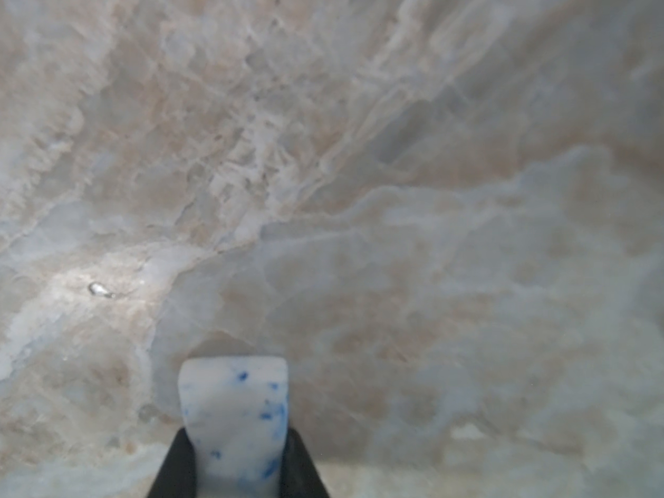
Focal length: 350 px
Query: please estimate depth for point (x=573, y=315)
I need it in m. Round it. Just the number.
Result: 0.10
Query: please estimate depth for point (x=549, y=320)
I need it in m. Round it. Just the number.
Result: 0.10
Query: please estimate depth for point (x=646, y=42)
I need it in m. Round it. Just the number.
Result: 0.08
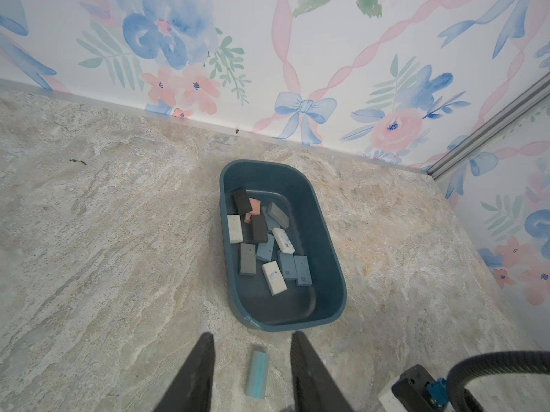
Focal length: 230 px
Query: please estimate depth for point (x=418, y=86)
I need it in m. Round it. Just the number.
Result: 0.55
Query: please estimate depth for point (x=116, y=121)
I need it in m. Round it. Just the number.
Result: 0.40
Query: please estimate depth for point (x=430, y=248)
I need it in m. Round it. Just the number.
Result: 0.56
